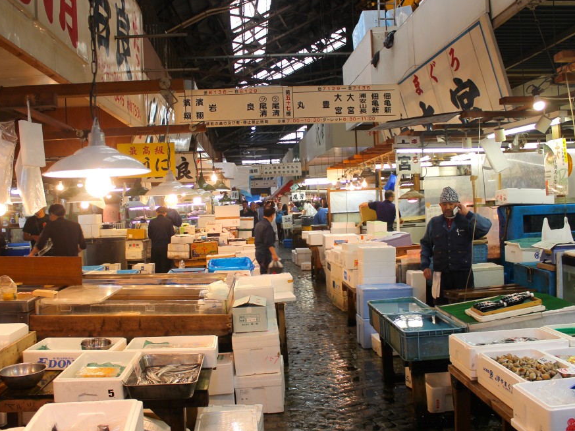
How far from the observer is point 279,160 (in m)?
45.5

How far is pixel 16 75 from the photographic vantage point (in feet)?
16.3

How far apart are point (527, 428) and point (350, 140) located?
45.8 ft

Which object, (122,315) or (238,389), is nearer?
(122,315)

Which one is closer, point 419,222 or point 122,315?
point 122,315

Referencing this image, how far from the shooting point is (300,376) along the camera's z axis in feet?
18.9

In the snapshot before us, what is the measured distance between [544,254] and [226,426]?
19.2 feet

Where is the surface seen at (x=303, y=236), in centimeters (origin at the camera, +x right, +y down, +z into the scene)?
(53, 71, 1491)

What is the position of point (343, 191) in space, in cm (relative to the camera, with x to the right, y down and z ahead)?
(204, -86, 1614)

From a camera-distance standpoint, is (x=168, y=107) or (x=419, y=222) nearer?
(x=168, y=107)

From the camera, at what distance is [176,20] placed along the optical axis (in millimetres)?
13190

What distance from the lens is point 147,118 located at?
896 cm

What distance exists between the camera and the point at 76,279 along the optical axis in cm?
435

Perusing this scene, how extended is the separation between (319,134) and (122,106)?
1209 centimetres

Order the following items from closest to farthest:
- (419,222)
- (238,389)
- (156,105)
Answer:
1. (238,389)
2. (156,105)
3. (419,222)

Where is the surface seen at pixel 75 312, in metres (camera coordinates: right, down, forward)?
(-1.85, 0.84, 3.81)

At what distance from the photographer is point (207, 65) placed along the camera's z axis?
17048 mm

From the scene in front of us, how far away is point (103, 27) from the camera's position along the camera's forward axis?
5962mm

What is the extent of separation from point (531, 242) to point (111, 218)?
49.0 feet

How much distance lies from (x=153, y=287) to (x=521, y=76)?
7.19 meters

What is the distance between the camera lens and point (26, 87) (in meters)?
3.99

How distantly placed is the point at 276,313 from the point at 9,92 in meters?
4.08

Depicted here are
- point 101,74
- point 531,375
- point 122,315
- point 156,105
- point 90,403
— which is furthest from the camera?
point 156,105
